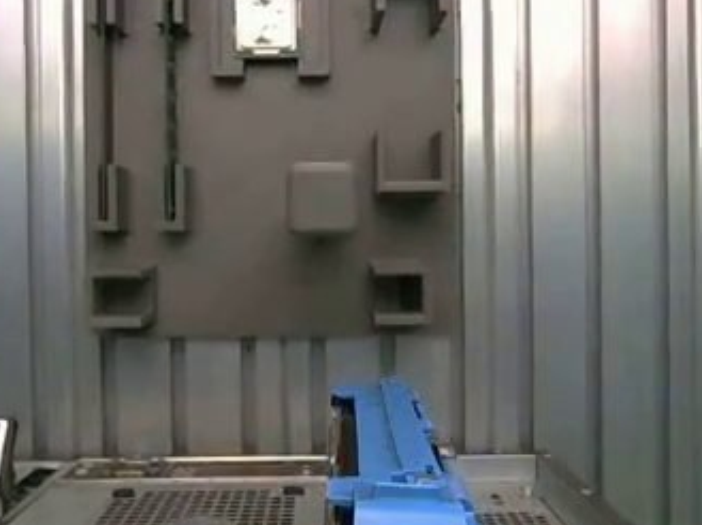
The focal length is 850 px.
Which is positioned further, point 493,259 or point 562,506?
point 493,259

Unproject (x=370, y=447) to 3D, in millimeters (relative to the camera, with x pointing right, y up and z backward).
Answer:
(4, -38, -173)

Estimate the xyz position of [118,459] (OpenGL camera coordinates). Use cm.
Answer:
(-12.9, -11.0, -46.8)

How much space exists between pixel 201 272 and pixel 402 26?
178mm

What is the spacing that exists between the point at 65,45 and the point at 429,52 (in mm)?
207

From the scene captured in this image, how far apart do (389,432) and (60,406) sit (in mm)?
348

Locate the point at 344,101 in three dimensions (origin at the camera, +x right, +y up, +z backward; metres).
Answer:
(-0.004, 0.090, -0.471)

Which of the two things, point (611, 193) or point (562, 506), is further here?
point (611, 193)

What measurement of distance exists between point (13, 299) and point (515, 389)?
29.2 centimetres

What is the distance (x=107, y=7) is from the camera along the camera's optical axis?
0.444m

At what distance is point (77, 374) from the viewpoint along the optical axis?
0.481 meters

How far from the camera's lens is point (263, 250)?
0.474 metres

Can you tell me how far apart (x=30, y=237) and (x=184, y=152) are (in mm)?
102

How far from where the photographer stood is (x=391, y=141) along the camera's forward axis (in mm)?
474

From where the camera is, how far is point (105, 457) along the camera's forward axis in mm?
482

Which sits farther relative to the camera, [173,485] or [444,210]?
[444,210]

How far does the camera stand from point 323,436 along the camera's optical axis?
19.11 inches

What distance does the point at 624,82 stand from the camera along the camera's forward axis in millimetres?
488

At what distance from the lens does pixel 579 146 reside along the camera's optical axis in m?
0.488

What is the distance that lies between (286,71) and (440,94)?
8.7 cm

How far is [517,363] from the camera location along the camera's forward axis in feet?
1.608
